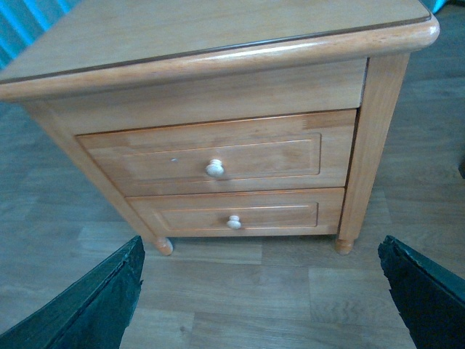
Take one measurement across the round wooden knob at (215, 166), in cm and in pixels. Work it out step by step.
Real size ≈ 2.6 cm
Edge pixels: (215, 159), (215, 177)
Size in pixels = 177 - 159 = 18 px
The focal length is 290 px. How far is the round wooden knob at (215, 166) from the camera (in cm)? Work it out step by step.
Depth = focal length × real size / size in pixels = 290 × 2.6 / 18 = 41.9 cm
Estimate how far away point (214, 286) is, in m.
0.641
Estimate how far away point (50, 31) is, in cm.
41.6
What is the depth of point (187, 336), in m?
0.585
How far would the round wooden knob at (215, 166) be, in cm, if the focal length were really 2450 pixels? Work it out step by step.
Depth = focal length × real size / size in pixels = 2450 × 2.6 / 18 = 353.9 cm
